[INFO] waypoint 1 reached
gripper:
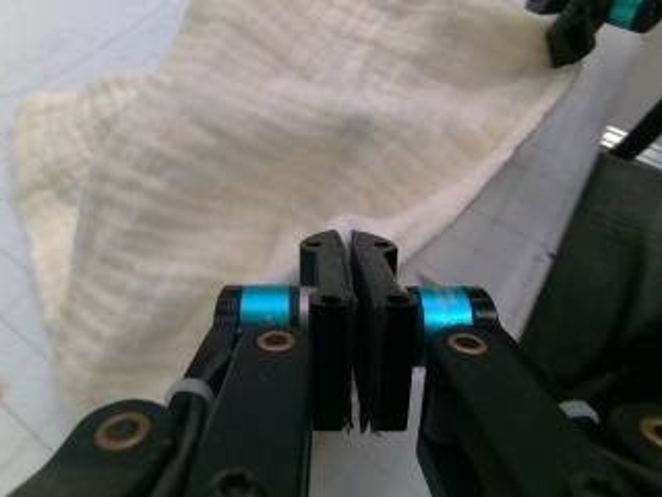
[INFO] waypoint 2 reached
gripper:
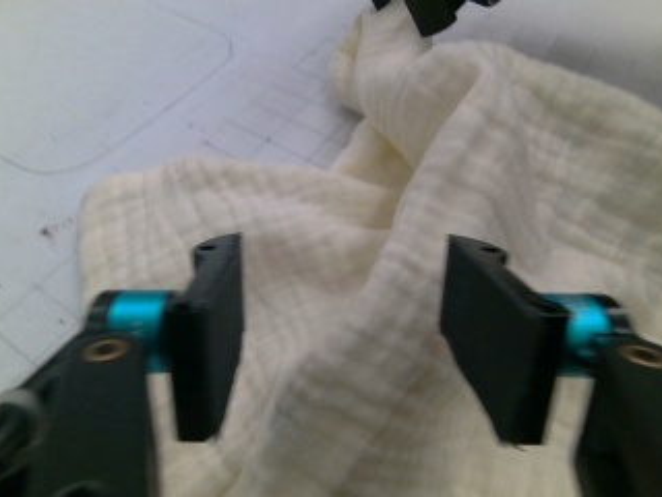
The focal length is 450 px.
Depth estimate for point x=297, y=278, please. Approximately 17.2 centimeters.
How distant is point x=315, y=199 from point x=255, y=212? Best guess: 2.7 centimeters.
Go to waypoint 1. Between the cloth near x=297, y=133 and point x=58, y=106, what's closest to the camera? The cloth near x=297, y=133 is closer to the camera.
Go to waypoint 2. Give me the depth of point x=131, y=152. Point x=131, y=152 sits about 20.6 centimeters away.
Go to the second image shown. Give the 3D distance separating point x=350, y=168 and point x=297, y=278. Best guess: 6.0 centimeters.
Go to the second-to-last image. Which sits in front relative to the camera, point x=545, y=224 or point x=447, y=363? The closer one is point x=447, y=363.
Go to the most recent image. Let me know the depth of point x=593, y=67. Point x=593, y=67 sits about 29.3 centimeters away.
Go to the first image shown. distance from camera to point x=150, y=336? I'd estimate 15.6 centimeters.
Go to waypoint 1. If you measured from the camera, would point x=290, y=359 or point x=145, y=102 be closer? point x=290, y=359
